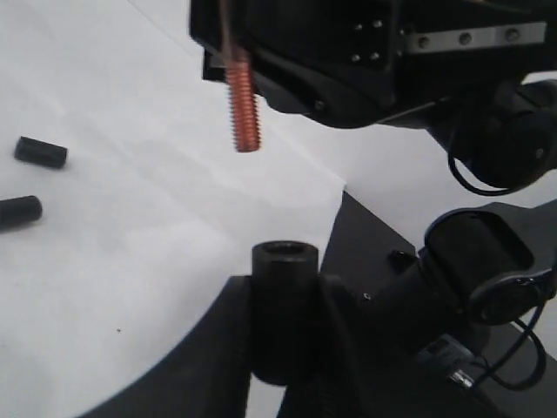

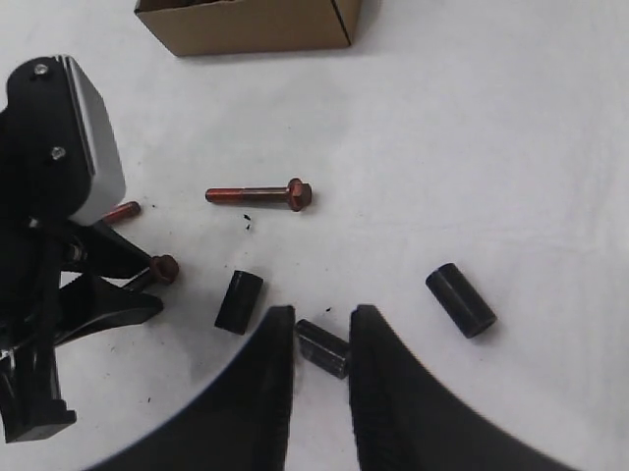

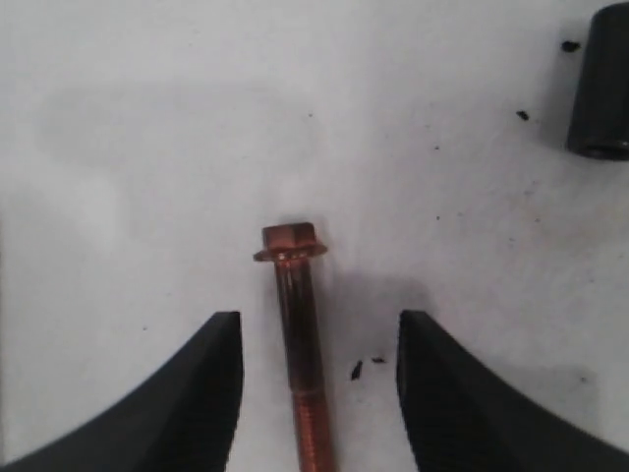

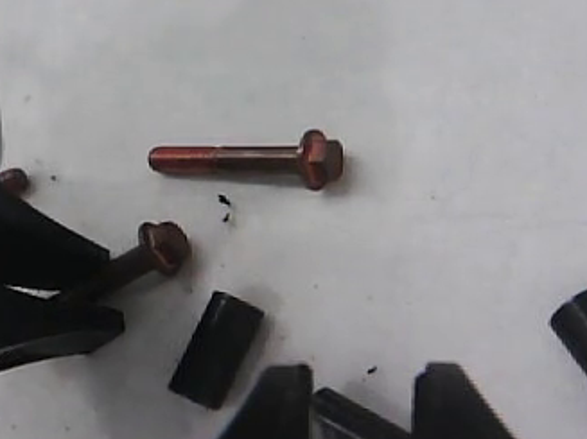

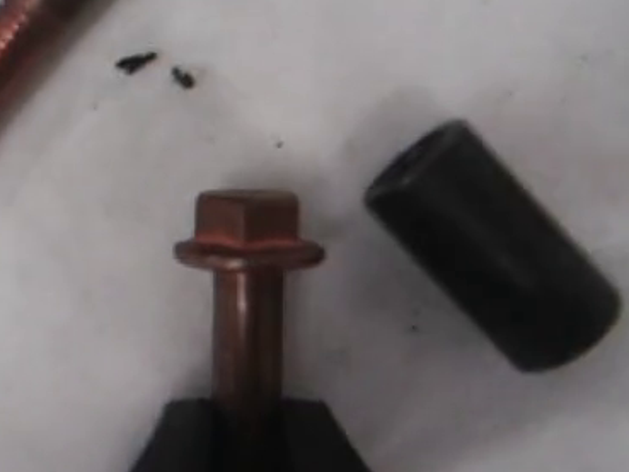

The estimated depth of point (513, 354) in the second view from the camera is 22.7 cm.
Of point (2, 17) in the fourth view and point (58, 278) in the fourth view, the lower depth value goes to point (58, 278) in the fourth view.
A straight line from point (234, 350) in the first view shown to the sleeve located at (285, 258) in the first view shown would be 2.8 cm long.
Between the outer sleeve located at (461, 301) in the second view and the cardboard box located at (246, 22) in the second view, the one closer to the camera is the outer sleeve.
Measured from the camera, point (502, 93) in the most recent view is 12.8 cm away.
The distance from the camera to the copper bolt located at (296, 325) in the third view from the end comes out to 12.8 cm.
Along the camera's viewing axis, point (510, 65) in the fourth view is 28.1 cm out.
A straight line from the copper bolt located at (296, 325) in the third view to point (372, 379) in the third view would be 2.6 cm long.
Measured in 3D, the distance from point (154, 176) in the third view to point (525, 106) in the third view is 10.8 cm.
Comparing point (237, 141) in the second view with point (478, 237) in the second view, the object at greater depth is point (237, 141) in the second view.
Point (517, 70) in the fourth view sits 27.9 cm from the camera.
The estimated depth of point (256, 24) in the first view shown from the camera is 12.9 cm.
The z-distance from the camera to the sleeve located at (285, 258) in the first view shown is 10.4 cm.
